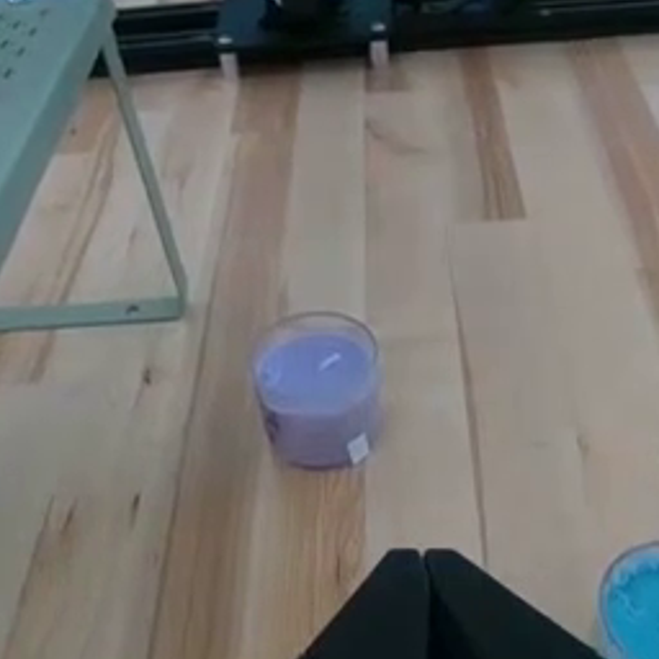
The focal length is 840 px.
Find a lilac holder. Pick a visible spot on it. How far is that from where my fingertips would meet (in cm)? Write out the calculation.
Where the fingertips would meet: at (427, 594), depth: about 11.0 cm
Lilac holder: at (312, 387), depth: about 34.4 cm
Forward = object depth - fingertip depth = 34.4 - 11.0 = 23.4 cm
Right of the fingertips: about -2.6 cm
Down from the fingertips: about -4.4 cm
Total distance = sqrt(forward^2 + right^2 + down^2) = sqrt(23.4^2 + (-2.6)^2 + (-4.4)^2) = 24.0 cm
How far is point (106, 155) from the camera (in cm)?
56.1
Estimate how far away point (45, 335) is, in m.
0.44
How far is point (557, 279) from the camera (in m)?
0.43
